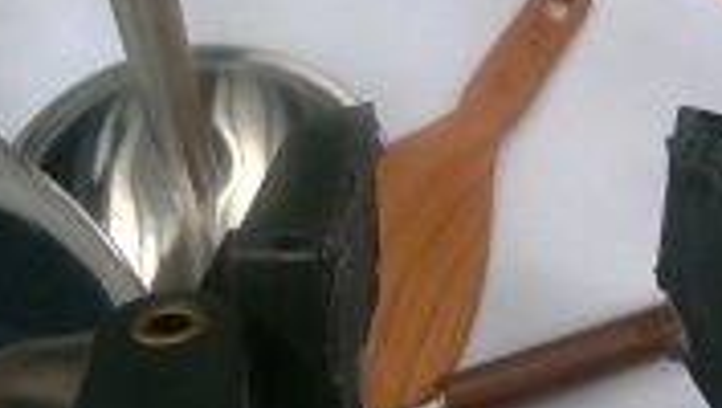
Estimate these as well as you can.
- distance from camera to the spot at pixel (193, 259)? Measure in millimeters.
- 310 millimeters
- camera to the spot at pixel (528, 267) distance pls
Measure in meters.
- 0.318 meters
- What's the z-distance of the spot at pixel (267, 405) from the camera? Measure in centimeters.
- 7.9 centimeters
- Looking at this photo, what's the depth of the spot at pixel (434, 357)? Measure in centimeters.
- 29.3 centimeters
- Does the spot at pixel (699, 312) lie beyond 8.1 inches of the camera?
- No
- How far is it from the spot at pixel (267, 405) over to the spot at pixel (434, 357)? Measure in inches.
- 8.6 inches
